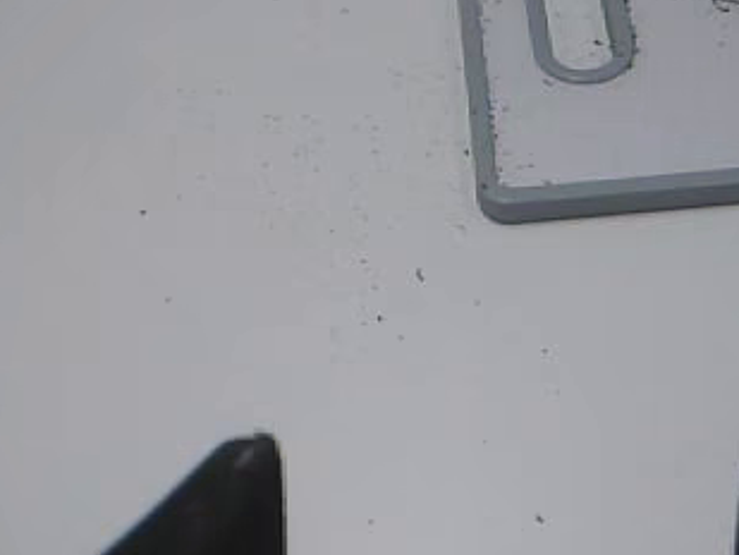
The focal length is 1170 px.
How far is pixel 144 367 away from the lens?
405 mm

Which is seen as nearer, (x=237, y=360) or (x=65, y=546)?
(x=65, y=546)

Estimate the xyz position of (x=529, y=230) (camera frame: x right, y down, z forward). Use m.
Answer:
(0.057, -0.016, 0.413)

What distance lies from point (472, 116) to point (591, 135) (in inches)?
1.85

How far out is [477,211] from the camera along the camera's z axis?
42.2 centimetres

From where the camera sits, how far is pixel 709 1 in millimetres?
461

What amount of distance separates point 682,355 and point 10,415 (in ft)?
0.721

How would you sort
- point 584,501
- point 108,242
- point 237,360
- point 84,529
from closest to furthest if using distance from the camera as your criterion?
point 584,501
point 84,529
point 237,360
point 108,242

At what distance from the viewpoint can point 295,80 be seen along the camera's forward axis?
47.6 cm

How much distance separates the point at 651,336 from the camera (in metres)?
0.380

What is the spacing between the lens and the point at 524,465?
36.1cm

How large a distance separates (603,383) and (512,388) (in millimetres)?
29

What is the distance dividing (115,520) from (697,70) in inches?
10.32

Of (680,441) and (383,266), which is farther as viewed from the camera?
(383,266)

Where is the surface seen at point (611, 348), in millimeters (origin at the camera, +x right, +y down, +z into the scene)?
(79, 23, 380)

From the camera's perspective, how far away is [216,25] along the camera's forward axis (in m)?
0.502

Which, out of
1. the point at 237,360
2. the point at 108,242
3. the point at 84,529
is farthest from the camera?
the point at 108,242

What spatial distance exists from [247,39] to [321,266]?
127 mm

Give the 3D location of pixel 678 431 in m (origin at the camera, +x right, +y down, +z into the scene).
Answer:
(0.095, 0.048, 0.358)

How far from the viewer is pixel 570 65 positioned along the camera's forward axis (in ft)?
1.487

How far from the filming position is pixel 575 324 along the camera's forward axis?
38.7 cm

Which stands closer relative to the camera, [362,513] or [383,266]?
[362,513]

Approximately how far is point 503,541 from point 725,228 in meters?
0.137
